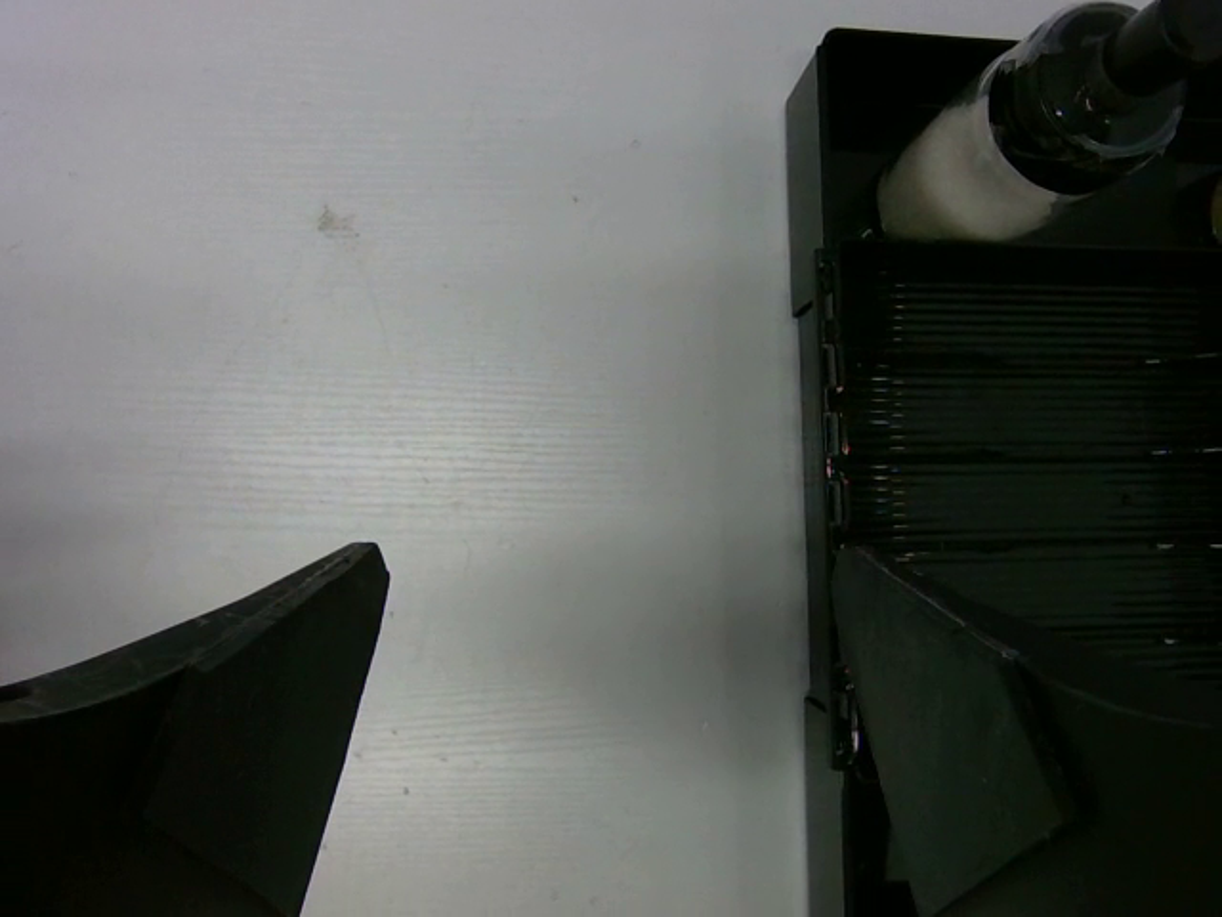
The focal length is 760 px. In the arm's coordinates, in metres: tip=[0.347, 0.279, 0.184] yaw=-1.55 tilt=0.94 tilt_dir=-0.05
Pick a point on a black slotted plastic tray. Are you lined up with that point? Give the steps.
Black slotted plastic tray: at (1030, 383)
Going straight down, the gripper lands at: (573, 539)
Gap right in the picture ≈ 0.213 m
Gap up in the picture ≈ 0.070 m
Picture right, in the arm's axes = (cos(yaw), sin(yaw)) = (cos(-1.55), sin(-1.55)) = (0.021, -1.000)
Picture up, in the arm's axes = (-sin(yaw), cos(yaw)) = (1.000, 0.021)
Move = gap right × picture right + gap up × picture up = 0.213 × (0.021, -1.000) + 0.070 × (1.000, 0.021) = (0.074, -0.212) m
Goal = tip + move = (0.347, 0.279) + (0.074, -0.212) = (0.421, 0.067) m
Length of the move = √(0.074² + (-0.212)²) = 0.225 m
Lined up (within 0.02 m)? 0.225 ≥ 0.02, so no
